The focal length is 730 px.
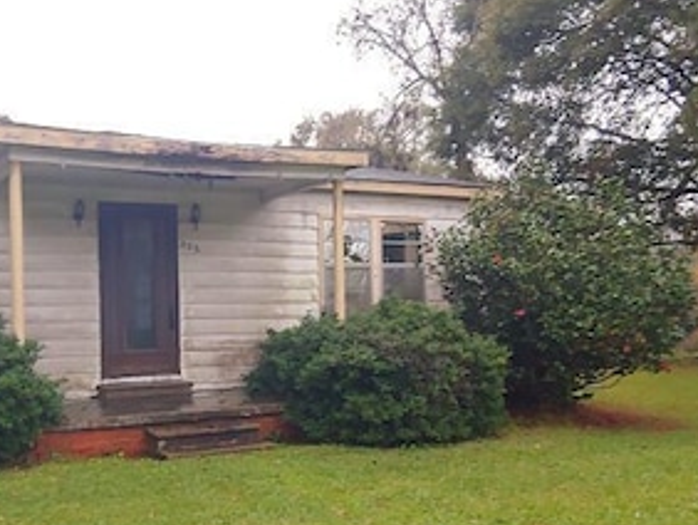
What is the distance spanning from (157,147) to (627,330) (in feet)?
17.8

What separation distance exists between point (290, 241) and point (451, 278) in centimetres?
207

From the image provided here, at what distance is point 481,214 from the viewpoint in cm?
964

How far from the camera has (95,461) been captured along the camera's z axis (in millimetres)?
6278

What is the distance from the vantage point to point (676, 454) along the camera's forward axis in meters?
7.38

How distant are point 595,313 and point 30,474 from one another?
606 cm

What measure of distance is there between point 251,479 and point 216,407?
74.2 inches

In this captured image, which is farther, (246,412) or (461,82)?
(461,82)

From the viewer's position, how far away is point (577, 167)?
18.3 m

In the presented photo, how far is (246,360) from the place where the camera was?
344 inches

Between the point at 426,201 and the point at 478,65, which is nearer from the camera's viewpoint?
the point at 426,201

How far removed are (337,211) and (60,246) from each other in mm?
3161

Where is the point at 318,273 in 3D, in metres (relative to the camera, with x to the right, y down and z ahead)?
(-0.46, 0.17, 9.37)

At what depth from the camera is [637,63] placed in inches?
715

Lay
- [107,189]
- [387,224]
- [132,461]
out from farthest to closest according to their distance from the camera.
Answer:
[387,224] → [107,189] → [132,461]

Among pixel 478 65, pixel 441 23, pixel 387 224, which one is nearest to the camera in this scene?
pixel 387 224

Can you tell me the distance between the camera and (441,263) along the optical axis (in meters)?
9.60

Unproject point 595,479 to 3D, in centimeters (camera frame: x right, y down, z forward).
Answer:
(195, 180, 620)

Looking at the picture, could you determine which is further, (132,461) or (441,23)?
(441,23)

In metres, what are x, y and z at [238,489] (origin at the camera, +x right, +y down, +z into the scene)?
(-0.87, 1.76, 5.44)

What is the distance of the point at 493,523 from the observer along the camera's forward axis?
483 centimetres

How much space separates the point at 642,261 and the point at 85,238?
20.5ft

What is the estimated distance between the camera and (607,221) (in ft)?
29.9
